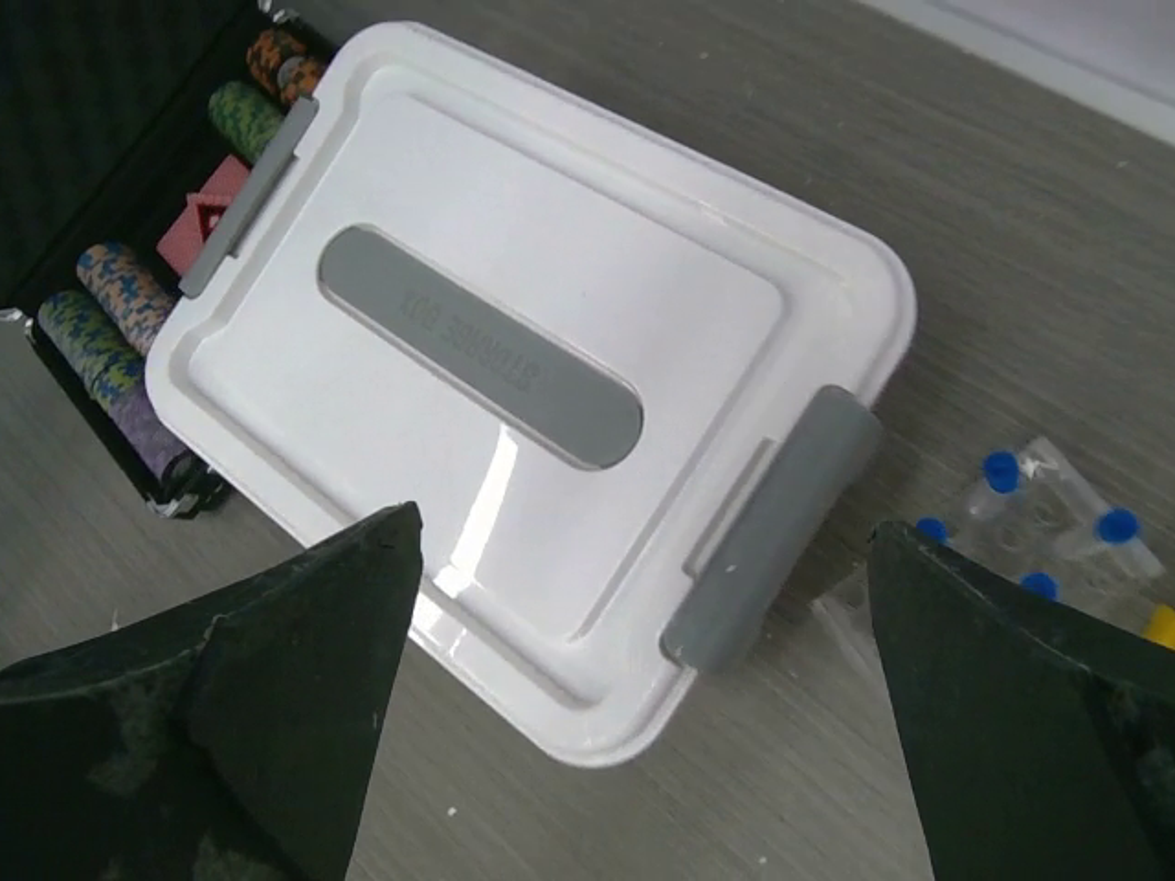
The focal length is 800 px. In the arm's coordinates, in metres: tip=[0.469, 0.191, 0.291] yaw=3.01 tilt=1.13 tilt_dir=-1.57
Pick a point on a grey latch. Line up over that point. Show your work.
Grey latch: at (827, 448)
Going straight down, the gripper lands at: (747, 574)
Offset right in the image ≈ 0.028 m
Offset up in the image ≈ 0.041 m
Image right, in the arm's axes = (cos(yaw), sin(yaw)) = (cos(3.01), sin(3.01)) = (-0.991, 0.131)
Image up, in the arm's axes = (-sin(yaw), cos(yaw)) = (-0.131, -0.991)
Move = offset right · image right + offset up · image up = 0.028 · (-0.991, 0.131) + 0.041 · (-0.131, -0.991) = (-0.033, -0.037) m
New position = tip + move = (0.469, 0.191) + (-0.033, -0.037) = (0.436, 0.154) m
Length of the move = √((-0.033)² + (-0.037)²) = 0.050 m
Lined up before moving (within 0.02 m)? 0.050 ≥ 0.02, so no
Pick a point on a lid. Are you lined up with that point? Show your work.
Lid: at (518, 329)
Going straight down, the gripper lands at: (747, 574)
Offset right in the image ≈ -0.087 m
Offset up in the image ≈ 0.094 m
Image right, in the arm's axes = (cos(yaw), sin(yaw)) = (cos(3.01), sin(3.01)) = (-0.991, 0.131)
Image up, in the arm's axes = (-sin(yaw), cos(yaw)) = (-0.131, -0.991)
Move = offset right · image right + offset up · image up = -0.087 · (-0.991, 0.131) + 0.094 · (-0.131, -0.991) = (0.074, -0.105) m
New position = tip + move = (0.469, 0.191) + (0.074, -0.105) = (0.543, 0.086) m
Length of the move = √(0.074² + (-0.105)²) = 0.128 m
Lined up (within 0.02 m)? 0.128 ≥ 0.02, so no
